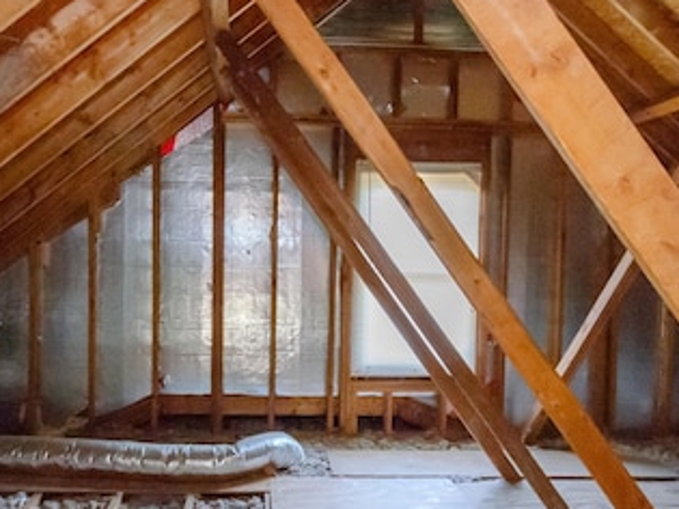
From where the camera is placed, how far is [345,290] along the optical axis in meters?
5.00

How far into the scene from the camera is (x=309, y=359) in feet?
16.6

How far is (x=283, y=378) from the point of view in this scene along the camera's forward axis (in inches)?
199

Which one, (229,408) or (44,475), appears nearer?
(44,475)

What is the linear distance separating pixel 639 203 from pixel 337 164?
3935 mm

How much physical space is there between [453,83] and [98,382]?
11.2 feet

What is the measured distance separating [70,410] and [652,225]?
180 inches

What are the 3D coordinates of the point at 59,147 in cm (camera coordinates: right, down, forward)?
(-129, -49, 305)

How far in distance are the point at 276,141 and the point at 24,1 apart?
1.79m

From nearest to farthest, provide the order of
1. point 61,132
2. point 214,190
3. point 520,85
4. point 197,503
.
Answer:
1. point 520,85
2. point 61,132
3. point 197,503
4. point 214,190

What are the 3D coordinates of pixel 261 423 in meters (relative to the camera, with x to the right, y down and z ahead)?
(-0.59, 1.27, 5.04)

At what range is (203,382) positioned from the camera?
497 cm

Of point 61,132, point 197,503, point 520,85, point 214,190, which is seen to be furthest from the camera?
point 214,190

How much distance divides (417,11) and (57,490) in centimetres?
396

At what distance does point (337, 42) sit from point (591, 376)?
3150 millimetres

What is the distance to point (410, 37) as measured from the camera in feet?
16.4

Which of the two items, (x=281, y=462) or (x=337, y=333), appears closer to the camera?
(x=281, y=462)

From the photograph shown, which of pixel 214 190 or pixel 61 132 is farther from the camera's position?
pixel 214 190

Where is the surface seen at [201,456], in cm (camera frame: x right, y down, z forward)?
(-80, 116, 383)

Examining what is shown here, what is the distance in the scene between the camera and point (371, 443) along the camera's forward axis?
4864mm

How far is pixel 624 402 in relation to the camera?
17.4 ft

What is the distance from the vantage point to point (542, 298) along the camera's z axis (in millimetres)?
5215

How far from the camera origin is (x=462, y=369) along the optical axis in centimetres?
325
